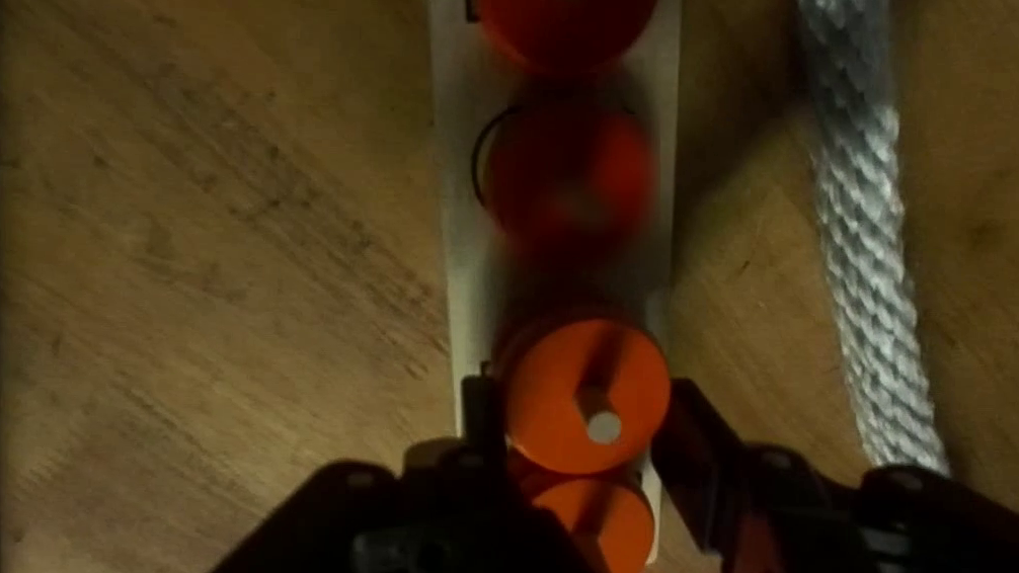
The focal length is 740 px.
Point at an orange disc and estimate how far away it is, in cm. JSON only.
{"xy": [589, 383], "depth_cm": 15.7}
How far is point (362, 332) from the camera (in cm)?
18.7
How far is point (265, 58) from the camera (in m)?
0.16
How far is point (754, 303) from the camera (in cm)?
19.2
